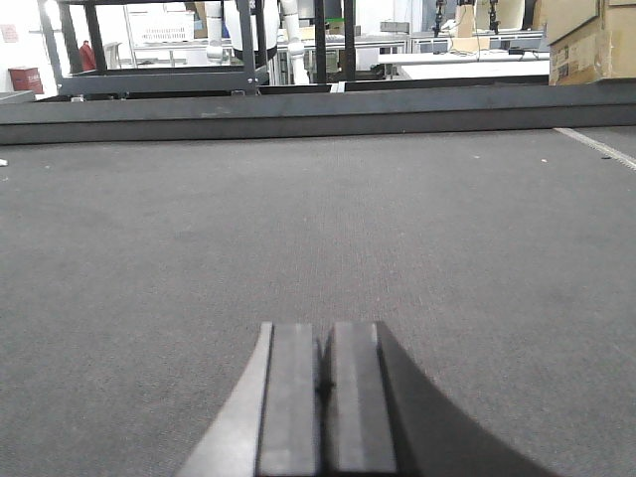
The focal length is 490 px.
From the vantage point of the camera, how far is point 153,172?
0.77 metres

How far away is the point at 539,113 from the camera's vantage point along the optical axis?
2.972ft

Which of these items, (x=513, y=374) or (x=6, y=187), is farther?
(x=6, y=187)

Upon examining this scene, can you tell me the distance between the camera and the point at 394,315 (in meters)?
0.38

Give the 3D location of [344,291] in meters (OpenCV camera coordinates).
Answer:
(0.021, 0.060, 0.419)

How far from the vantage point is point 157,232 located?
1.835 feet

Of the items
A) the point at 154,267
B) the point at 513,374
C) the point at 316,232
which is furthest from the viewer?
the point at 316,232

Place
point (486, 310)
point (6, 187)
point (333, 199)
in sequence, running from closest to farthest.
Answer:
point (486, 310)
point (333, 199)
point (6, 187)

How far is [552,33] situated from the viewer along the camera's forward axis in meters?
1.06

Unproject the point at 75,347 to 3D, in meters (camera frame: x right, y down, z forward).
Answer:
(-0.181, 0.093, 0.365)

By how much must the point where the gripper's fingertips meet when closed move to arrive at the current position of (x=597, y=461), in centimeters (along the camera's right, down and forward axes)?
(14.4, 9.5, 13.5)

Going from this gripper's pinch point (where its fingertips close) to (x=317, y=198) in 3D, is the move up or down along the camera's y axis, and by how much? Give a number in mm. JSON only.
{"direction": "up", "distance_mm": 60}

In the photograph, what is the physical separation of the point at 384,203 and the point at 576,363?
315mm

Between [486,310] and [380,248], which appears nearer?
[486,310]

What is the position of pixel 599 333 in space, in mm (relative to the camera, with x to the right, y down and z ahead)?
(200, 80, 354)

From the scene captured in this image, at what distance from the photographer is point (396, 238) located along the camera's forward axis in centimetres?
51.1

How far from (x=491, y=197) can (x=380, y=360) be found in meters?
0.56

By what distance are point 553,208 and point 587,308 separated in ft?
0.69

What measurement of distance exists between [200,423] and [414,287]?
0.687 feet

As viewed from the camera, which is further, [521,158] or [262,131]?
[262,131]

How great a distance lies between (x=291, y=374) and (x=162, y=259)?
0.43 m

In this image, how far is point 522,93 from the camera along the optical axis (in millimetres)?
899

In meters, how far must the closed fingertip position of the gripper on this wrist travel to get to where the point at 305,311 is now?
0.28

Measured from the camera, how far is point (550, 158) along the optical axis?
74.4cm

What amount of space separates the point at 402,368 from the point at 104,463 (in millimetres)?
240

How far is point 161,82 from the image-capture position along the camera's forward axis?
1602 mm

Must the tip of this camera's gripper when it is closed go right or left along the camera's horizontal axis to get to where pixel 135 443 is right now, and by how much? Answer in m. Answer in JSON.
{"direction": "left", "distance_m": 0.103}
